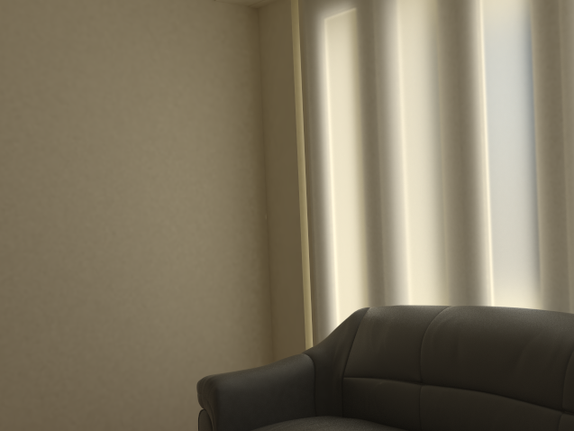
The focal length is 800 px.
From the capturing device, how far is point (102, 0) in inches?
171

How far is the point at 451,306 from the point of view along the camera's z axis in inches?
133

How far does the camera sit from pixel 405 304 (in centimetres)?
388

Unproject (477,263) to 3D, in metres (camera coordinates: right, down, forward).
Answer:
(0.84, 0.21, 3.50)

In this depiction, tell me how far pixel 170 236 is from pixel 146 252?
0.55ft

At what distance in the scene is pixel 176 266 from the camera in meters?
4.54

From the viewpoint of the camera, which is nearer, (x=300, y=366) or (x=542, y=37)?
(x=542, y=37)

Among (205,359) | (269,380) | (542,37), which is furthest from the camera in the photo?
(205,359)

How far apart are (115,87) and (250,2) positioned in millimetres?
993

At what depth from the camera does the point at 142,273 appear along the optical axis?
4.43 meters

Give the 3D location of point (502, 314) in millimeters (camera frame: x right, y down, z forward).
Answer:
(831, 381, 3039)

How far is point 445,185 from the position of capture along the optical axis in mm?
3640

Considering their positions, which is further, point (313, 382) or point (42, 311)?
point (42, 311)

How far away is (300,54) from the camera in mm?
4557

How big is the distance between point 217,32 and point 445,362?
254 centimetres

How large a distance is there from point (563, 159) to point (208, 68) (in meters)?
2.30

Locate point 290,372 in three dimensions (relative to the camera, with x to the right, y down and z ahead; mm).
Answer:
(17, 712, 3604)

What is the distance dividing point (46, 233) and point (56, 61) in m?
0.88

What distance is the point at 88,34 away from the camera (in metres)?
4.29

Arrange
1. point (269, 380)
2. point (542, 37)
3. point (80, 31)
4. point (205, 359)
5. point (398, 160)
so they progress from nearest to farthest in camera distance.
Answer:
point (542, 37), point (269, 380), point (398, 160), point (80, 31), point (205, 359)

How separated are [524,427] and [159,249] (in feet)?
7.84

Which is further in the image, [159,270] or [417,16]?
[159,270]

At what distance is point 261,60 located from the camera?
192 inches
